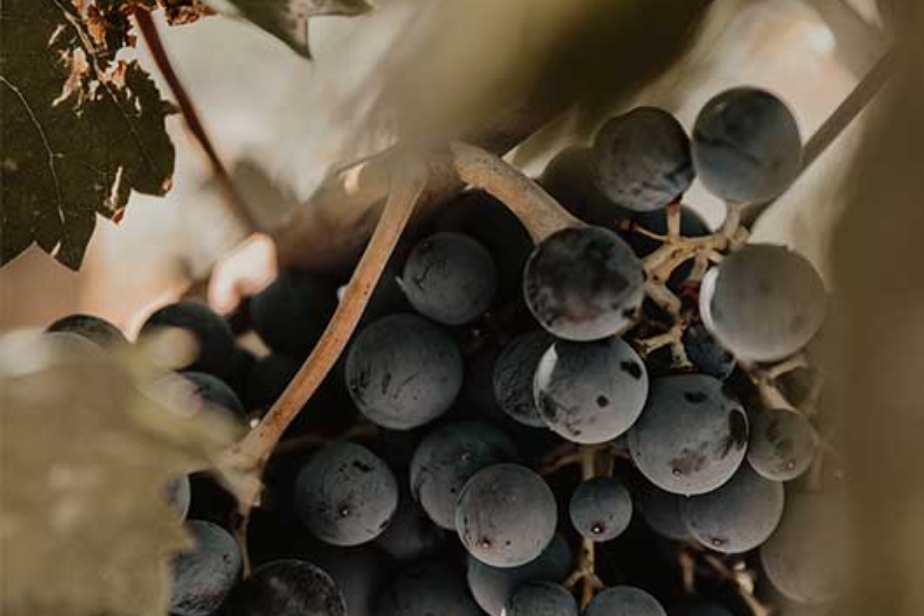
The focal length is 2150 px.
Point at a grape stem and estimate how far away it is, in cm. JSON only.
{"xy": [334, 330], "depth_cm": 24.7}
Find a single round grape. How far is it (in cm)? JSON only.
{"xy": [762, 302], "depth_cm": 22.2}
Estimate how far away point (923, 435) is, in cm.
19.5
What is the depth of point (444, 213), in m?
0.266
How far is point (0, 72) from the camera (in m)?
0.260
